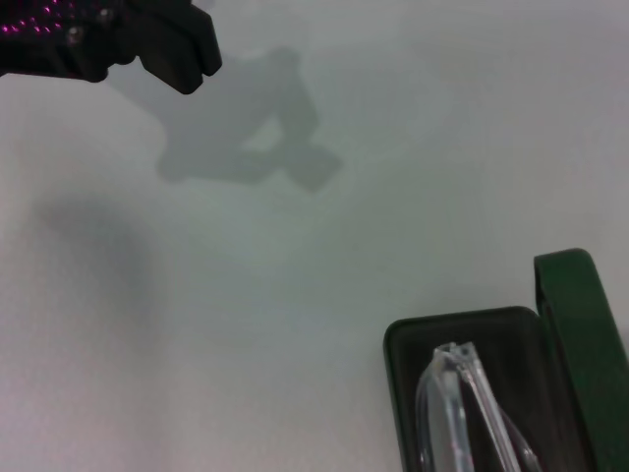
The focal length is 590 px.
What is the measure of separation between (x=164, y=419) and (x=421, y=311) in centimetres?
11.9

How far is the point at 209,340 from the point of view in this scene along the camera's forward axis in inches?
10.35

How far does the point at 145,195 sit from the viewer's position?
0.294 meters

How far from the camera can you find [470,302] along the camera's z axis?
10.45 inches

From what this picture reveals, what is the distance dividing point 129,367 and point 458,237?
159 mm

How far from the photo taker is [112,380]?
0.257 meters

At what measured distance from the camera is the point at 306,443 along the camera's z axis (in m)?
0.244

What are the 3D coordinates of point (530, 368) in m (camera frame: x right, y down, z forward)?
(0.080, 0.050, 0.230)

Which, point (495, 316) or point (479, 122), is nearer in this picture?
point (495, 316)

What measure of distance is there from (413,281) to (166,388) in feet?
0.386

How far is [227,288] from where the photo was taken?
0.895ft

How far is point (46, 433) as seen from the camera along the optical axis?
0.249 metres

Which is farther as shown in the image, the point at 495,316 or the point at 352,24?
the point at 352,24

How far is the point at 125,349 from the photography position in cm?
26.2

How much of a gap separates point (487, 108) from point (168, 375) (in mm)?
203

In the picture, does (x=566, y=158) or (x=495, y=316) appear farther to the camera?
(x=566, y=158)

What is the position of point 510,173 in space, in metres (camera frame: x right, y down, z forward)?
(0.092, -0.032, 0.292)
